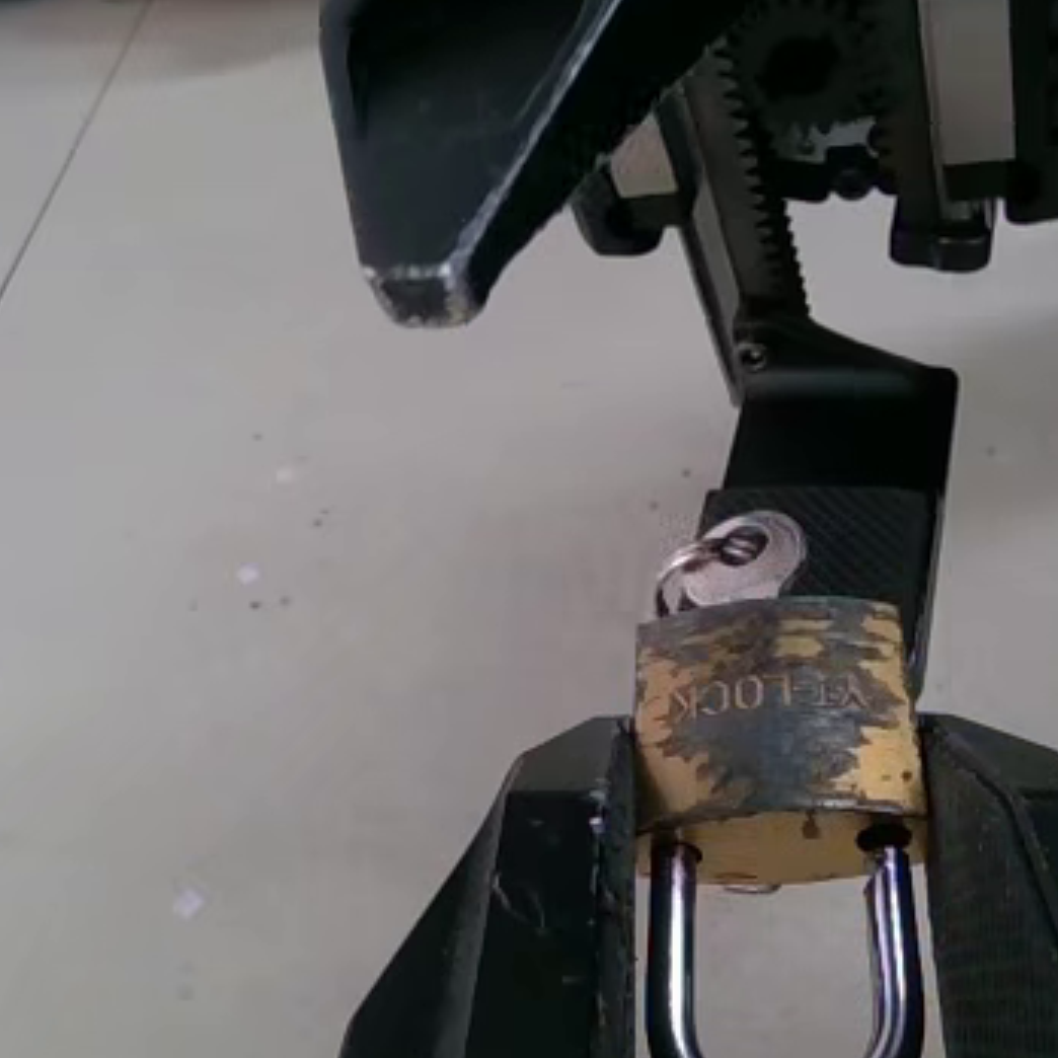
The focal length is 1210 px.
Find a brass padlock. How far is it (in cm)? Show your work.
Pixel: (770, 712)
Edge pixels: (763, 601), (788, 883)
Size in the image = √((788 − 763)² + (883 − 601)²) = 283 px
Actual size ≈ 2.3 cm
Distance = focal length × actual size / size in the image = 1210 × 2.3 / 283 = 9.8 cm
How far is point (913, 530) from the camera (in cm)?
12.7
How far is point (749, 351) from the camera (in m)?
0.141
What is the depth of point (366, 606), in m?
0.263
